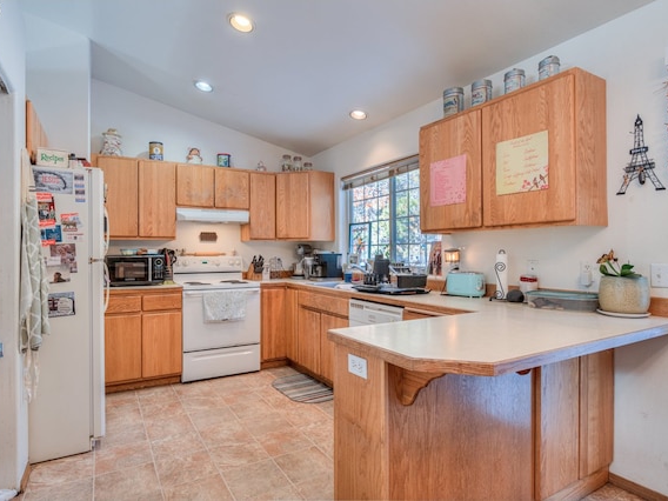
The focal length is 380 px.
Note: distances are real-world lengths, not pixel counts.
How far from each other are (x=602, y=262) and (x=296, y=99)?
269 cm

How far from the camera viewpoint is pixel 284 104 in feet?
11.9

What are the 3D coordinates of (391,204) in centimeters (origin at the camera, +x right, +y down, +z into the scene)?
(56, -45, 374)

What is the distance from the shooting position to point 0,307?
72.7 inches

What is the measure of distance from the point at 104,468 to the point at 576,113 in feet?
10.5

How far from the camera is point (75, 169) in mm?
2315

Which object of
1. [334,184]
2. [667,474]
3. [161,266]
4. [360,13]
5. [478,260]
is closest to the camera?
[667,474]

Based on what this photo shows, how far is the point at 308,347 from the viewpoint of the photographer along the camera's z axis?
12.1 ft

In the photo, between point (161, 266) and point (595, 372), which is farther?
point (161, 266)

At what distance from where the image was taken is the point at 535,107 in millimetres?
2071

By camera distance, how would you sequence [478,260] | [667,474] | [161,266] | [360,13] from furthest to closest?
[161,266]
[478,260]
[360,13]
[667,474]

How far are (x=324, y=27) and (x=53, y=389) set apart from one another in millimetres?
2822

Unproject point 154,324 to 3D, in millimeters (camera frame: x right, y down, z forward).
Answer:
(-1640, 672, 3427)

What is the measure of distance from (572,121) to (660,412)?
1.48 metres

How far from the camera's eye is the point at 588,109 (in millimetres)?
1987

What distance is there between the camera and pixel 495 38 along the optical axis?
7.62ft

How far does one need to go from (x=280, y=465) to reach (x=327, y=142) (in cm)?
333

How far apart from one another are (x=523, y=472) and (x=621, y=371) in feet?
2.62

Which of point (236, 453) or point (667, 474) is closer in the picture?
point (667, 474)

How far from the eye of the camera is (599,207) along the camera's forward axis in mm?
2049

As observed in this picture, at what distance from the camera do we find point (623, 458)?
6.62 ft

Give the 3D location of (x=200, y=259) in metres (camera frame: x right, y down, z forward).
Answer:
(-1.48, 0.10, 4.17)

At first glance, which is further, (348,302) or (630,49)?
(348,302)
